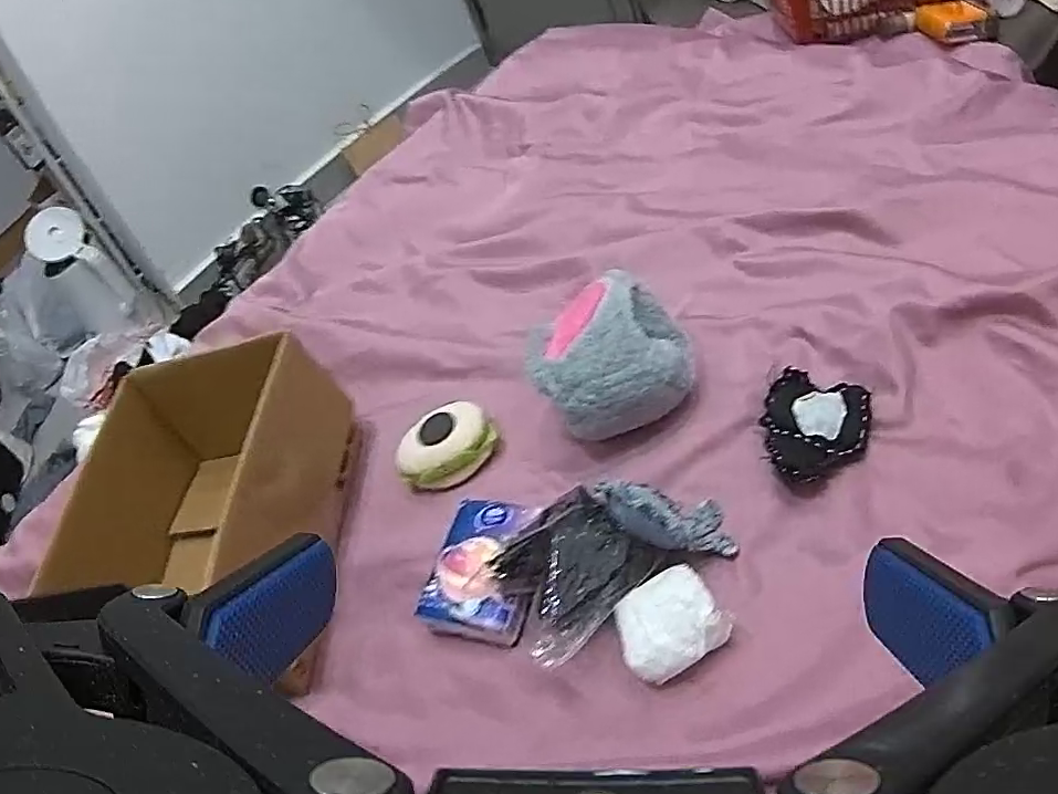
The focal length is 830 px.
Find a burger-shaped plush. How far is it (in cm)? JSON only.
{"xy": [453, 440], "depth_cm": 46.6}
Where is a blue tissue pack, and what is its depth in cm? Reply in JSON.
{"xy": [460, 599], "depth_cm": 38.7}
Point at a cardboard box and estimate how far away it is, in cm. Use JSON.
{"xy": [263, 419], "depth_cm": 42.9}
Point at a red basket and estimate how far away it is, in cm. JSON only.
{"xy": [823, 6], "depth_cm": 68.8}
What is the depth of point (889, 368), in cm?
41.7
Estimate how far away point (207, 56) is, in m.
1.409
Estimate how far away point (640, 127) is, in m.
0.659
